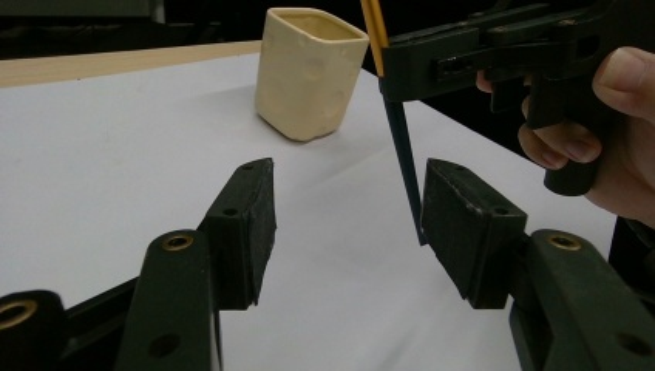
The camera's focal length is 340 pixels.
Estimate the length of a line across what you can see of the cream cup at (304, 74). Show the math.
Actual size ~ 9.5 cm
Endpoints: (260, 61), (353, 89)
Size in the image = sqrt((353 - 260)**2 + (89 - 61)**2) = 97 px
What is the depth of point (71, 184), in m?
0.240
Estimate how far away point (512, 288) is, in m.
0.078
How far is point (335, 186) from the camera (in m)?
0.315
